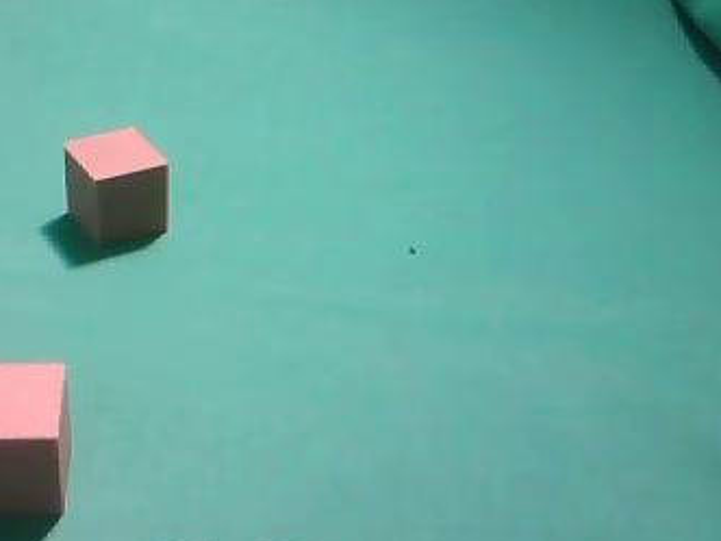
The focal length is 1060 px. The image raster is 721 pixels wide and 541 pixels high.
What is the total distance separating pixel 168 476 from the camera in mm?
306

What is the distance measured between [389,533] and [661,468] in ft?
0.294

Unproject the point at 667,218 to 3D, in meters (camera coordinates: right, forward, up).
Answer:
(0.125, 0.457, 0.021)

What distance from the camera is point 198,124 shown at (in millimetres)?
485

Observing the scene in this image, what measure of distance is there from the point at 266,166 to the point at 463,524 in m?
0.207

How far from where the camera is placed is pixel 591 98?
1.788 feet

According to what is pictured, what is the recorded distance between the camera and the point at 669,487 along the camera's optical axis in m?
0.328

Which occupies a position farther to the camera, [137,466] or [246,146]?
[246,146]

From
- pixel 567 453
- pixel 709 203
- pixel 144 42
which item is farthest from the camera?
pixel 144 42

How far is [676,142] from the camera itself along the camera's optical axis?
1.685 feet

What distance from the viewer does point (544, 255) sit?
1.394ft

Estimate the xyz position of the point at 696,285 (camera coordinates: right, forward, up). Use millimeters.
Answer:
(125, 418, -6)

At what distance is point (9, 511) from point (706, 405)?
0.730 feet

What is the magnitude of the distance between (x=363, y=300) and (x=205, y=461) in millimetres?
100

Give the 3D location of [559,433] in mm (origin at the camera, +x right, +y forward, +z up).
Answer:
(62, 341, -51)

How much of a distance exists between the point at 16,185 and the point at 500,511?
23.8 cm

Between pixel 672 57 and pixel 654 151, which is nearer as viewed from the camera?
pixel 654 151

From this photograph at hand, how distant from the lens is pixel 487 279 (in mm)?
407

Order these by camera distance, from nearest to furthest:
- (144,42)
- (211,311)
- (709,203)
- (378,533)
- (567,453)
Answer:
(378,533), (567,453), (211,311), (709,203), (144,42)

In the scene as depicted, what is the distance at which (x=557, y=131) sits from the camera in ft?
1.682

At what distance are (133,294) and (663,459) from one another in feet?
0.603

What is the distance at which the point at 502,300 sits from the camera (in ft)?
1.305

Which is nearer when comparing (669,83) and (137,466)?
(137,466)
